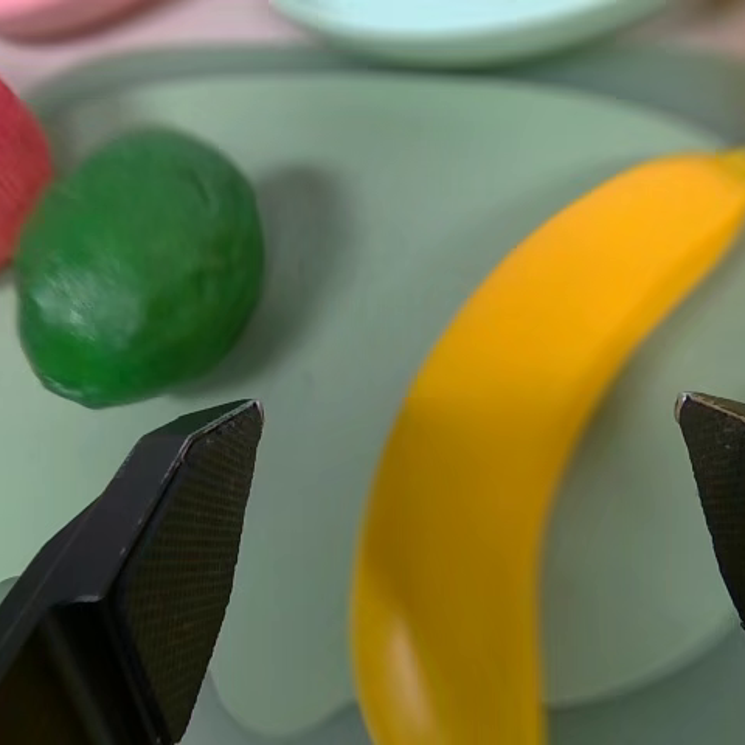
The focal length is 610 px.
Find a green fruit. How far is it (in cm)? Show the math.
Location: (140, 252)
Endpoints: (122, 137), (154, 394)
Size in the image = √((154 − 122)² + (394 − 137)²) = 259 px
Actual size ≈ 6.2 cm
Depth = focal length × actual size ÷ size in the image = 610 × 6.2 ÷ 259 = 14.6 cm
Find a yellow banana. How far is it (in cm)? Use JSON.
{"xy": [502, 399], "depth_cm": 12.2}
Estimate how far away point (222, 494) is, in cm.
8.3
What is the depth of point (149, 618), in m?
0.061
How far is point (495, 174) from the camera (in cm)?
16.9
